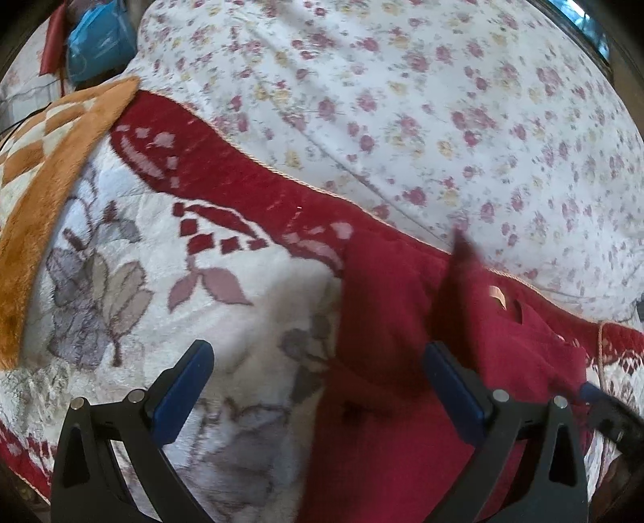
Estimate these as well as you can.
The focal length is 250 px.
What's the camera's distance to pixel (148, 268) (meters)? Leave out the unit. 0.197
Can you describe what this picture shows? Black gripper jaws with blue pads are positioned over a dark red garment on a plush red-and-white blanket, with a white floral-print fabric behind it and a brown-edged checked cloth at the left.
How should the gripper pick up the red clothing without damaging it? Pinch a raised fold gently and lift slowly.
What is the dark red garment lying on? It is lying on a plush blanket with a leaf and flower pattern.
